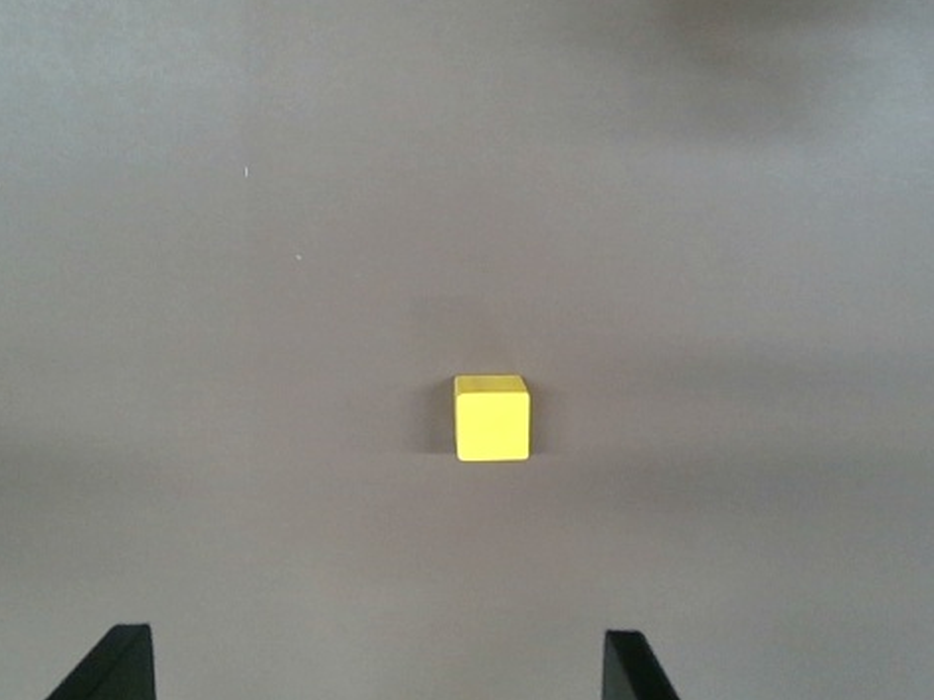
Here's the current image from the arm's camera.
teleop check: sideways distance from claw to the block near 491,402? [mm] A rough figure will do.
52 mm to the right

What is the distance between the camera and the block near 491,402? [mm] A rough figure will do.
524 mm

